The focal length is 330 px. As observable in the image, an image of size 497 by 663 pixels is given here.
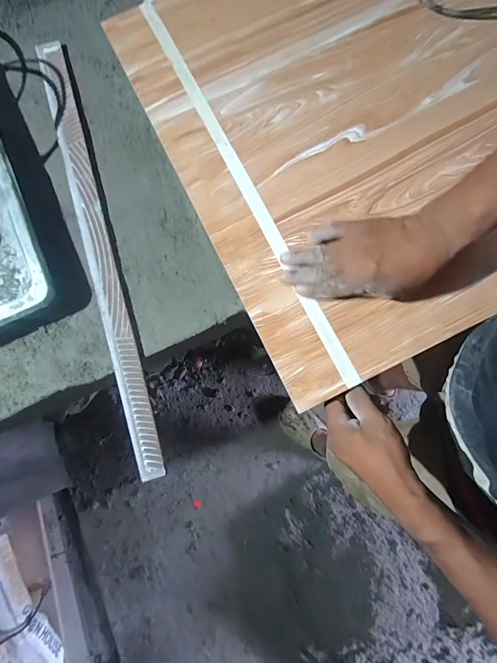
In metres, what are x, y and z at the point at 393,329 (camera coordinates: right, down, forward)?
(0.167, -0.003, 0.382)

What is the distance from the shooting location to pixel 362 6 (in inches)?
18.09

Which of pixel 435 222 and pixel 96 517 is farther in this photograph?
pixel 96 517

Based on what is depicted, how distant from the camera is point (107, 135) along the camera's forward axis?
44.8cm

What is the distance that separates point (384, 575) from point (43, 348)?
3.569 ft

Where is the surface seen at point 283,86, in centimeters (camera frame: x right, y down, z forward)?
(4.7, -32.7, 44.1)

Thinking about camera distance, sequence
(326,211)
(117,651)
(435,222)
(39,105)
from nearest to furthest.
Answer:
(435,222) → (326,211) → (39,105) → (117,651)

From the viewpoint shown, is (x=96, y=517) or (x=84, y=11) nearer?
(x=84, y=11)

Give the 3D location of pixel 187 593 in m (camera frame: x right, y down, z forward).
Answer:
(-0.213, 0.909, 1.143)

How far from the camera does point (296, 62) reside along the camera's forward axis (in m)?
0.448

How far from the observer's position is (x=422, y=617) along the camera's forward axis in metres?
0.970

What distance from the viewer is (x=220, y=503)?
117.6 cm

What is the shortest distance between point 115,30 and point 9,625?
1533mm

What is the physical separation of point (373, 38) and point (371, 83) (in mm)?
76

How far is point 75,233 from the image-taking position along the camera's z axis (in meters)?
0.419

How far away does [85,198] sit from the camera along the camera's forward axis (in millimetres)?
419

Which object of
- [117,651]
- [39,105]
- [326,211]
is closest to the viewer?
[326,211]

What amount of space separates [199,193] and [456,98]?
35.8 centimetres

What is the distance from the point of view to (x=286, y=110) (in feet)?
1.423

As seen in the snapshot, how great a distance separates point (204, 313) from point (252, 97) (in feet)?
0.977

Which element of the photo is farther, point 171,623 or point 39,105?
point 171,623

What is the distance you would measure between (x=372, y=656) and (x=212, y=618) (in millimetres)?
517

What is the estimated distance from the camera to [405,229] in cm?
31.9
